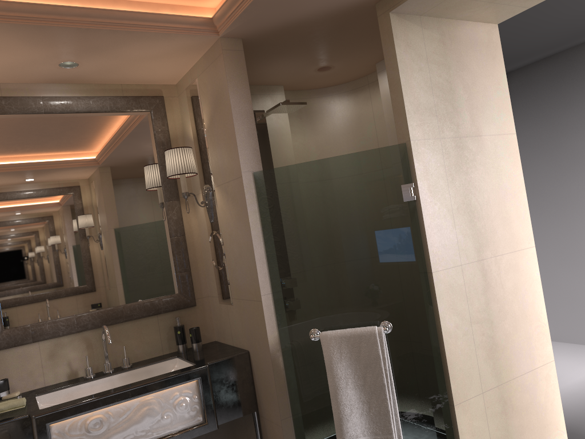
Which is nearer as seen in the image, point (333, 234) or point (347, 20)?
point (347, 20)

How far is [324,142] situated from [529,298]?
1.83 m

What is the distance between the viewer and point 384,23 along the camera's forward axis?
2451 millimetres

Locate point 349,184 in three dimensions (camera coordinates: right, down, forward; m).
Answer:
(0.67, -0.41, 5.93)

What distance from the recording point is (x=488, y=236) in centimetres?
261

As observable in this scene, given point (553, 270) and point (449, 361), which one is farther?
point (553, 270)

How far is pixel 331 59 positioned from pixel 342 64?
0.55 feet

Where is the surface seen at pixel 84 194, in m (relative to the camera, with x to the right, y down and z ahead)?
(-1.18, -0.14, 2.87)

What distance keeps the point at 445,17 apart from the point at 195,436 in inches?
97.1

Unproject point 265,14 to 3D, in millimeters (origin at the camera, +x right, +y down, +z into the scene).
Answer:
(-126, -973, 2399)

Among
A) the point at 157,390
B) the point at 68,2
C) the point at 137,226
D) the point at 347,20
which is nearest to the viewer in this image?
the point at 68,2

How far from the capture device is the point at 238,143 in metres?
2.58

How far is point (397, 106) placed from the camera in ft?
8.03

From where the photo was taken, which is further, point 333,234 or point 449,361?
point 333,234

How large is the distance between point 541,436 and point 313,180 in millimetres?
3735

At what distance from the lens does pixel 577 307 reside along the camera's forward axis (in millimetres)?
4660

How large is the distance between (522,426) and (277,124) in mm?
2365

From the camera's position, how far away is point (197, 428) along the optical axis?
253 centimetres

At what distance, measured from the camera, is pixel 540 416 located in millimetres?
2682

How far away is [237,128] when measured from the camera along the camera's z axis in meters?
2.58

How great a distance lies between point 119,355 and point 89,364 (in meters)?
0.16

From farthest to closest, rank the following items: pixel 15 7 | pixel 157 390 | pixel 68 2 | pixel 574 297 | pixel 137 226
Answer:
pixel 574 297
pixel 137 226
pixel 157 390
pixel 68 2
pixel 15 7

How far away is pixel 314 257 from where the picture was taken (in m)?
5.58
